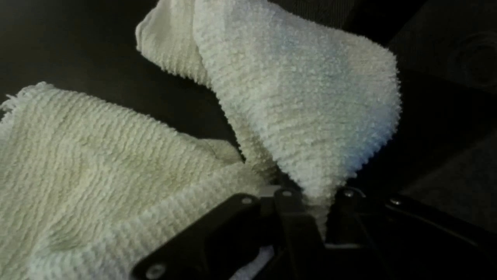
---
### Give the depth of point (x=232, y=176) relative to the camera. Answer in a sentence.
The camera sees point (x=232, y=176) at a depth of 14.9 centimetres.

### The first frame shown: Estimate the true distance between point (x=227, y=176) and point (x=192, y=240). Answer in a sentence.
Measured in 3D, the distance from point (x=227, y=176) to point (x=192, y=240) is 5.8 centimetres.

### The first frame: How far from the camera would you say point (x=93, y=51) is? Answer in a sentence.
Looking through the camera, point (x=93, y=51) is about 19.8 centimetres away.

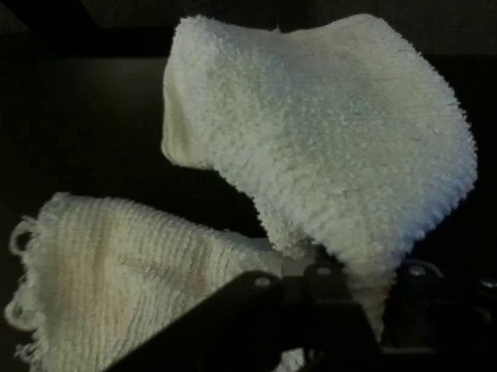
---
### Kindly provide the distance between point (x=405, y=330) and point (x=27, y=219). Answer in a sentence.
Between point (x=405, y=330) and point (x=27, y=219), the distance is 21.0 centimetres.

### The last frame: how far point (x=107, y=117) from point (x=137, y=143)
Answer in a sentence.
distance from point (x=107, y=117) to point (x=137, y=143) is roughly 2.2 centimetres

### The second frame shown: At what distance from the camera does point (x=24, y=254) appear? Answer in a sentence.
Looking through the camera, point (x=24, y=254) is about 22.6 centimetres away.

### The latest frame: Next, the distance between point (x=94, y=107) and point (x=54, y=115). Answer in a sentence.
A string stretched from point (x=94, y=107) to point (x=54, y=115) would measure 2.2 centimetres.

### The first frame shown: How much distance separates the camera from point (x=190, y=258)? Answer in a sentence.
The camera sees point (x=190, y=258) at a depth of 8.4 centimetres.

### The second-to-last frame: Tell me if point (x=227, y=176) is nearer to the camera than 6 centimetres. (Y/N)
N

